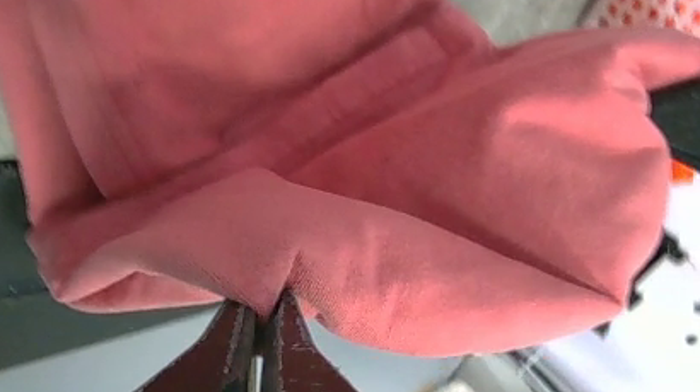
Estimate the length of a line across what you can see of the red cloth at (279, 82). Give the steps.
Real size ≈ 22.2 cm
Edges: (0, 82), (665, 82)
Apparent size = 665 - 0 = 665 px
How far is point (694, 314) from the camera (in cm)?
43.8
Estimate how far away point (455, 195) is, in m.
0.211
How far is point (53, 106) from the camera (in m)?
0.236
